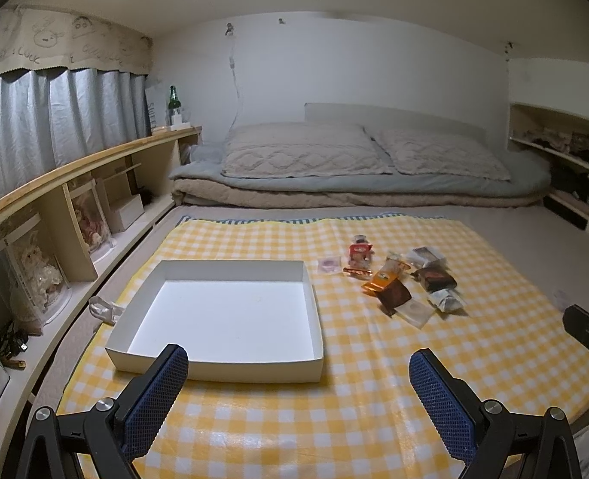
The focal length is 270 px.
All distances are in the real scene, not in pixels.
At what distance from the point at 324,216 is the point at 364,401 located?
2.248 ft

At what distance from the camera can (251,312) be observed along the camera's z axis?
1.484 feet

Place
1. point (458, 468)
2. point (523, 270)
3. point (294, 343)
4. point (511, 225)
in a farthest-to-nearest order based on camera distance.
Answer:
point (511, 225) > point (523, 270) > point (294, 343) > point (458, 468)

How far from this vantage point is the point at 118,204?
2.471 ft

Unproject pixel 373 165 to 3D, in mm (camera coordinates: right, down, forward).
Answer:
(321, -311, 1046)

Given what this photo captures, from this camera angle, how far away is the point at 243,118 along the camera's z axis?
127.3 cm

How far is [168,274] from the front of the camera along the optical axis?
1.731ft

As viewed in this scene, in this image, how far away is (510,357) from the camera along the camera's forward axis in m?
0.307

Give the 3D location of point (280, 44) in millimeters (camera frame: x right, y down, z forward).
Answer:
(-78, -1022, 1109)

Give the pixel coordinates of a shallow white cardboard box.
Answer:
(229, 360)

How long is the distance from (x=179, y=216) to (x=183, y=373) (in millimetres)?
875

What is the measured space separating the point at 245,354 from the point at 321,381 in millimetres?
121

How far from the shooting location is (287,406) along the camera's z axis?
283 millimetres

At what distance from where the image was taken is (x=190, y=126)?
115.6cm

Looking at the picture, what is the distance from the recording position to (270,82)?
1.200 m

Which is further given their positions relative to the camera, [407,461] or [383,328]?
[383,328]

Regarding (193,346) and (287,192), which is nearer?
(193,346)

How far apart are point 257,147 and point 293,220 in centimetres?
42.7
